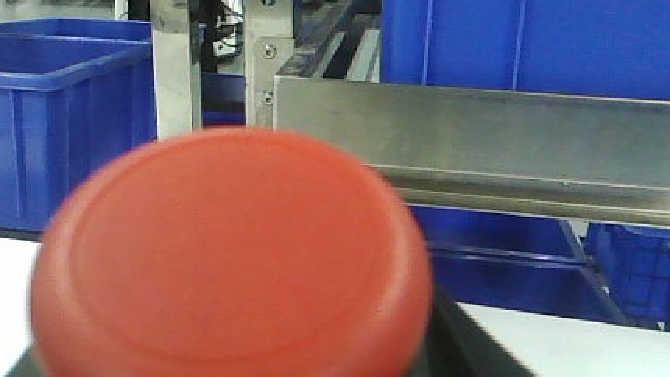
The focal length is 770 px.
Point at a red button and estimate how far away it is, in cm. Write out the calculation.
Position in the image: (232, 285)
Endpoints: (31, 293), (430, 293)
Size in pixels = 430 - 31 = 399 px
True size: about 3.9 cm
Depth = focal length * true size / size in pixels = 770 * 3.9 / 399 = 7.5 cm
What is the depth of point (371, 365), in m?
0.069
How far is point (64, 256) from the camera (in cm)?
7.7
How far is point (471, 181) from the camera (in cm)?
60.6
